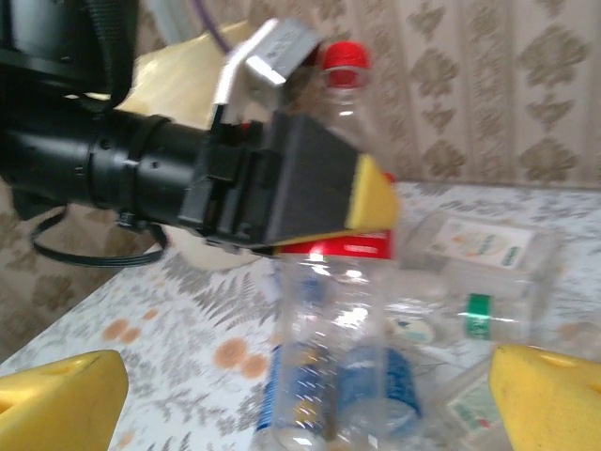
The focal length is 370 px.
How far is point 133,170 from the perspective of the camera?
173mm

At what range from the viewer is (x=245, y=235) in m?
0.158

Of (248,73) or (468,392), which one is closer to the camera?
(248,73)

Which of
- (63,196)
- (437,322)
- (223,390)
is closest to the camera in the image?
(63,196)

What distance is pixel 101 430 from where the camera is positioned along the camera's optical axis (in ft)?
0.275

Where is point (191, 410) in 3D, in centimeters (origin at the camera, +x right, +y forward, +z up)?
(-11.5, 37.3, -19.0)

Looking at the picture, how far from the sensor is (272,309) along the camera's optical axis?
0.460 meters

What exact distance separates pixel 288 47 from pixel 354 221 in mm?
107

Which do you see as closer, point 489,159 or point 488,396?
point 488,396

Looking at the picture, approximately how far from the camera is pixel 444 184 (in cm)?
57.1

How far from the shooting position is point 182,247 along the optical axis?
0.556 metres

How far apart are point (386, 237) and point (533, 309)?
22.8cm

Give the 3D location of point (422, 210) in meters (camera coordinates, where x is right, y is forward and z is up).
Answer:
(0.172, 0.531, 0.021)

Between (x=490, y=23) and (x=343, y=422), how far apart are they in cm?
47.0

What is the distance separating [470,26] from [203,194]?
0.457 m

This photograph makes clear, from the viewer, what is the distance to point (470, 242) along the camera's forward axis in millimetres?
372

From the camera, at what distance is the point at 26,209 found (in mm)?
198

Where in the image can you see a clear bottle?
(329,304)
